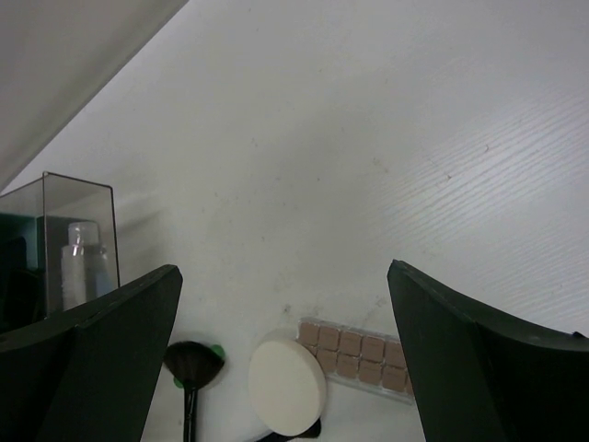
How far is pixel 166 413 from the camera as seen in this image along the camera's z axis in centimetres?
43.4

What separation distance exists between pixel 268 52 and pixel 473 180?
0.267 m

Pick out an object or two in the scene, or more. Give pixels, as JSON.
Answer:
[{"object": "clear tube", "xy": [81, 258]}]

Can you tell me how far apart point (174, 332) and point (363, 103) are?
34.0cm

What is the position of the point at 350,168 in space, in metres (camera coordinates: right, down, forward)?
(0.053, -0.054, 0.357)

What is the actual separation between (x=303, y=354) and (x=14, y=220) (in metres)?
0.388

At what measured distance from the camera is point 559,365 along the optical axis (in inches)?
2.09

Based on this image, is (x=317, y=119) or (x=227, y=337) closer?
(x=317, y=119)

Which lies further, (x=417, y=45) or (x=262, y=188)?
(x=262, y=188)

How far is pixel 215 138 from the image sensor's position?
1.446 feet

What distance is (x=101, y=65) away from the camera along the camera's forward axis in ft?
1.813

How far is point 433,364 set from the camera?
0.334ft

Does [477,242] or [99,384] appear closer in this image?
[99,384]

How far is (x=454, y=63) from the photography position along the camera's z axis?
322mm

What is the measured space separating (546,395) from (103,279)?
0.385 meters

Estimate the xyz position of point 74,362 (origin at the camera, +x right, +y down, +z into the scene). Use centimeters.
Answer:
(-4.8, 3.0, 7.8)

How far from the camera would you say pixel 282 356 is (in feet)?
1.151

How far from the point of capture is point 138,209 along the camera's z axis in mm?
492
